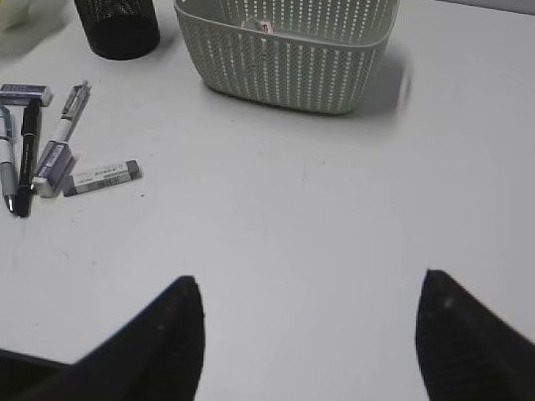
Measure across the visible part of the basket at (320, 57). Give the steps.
Real size ≈ 18.8 cm
Opposite edges: (189, 52), (383, 52)
Size in the image = 383 - 189 = 194 px
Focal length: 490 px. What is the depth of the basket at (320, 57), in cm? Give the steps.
Distance from the camera = focal length × real size / size in the image = 490 × 18.8 / 194 = 47.5 cm
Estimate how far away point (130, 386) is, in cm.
7.6
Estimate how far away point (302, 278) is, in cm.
38.9
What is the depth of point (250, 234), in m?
0.411
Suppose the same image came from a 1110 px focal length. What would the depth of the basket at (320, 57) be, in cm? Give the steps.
Distance from the camera = focal length × real size / size in the image = 1110 × 18.8 / 194 = 107.6 cm
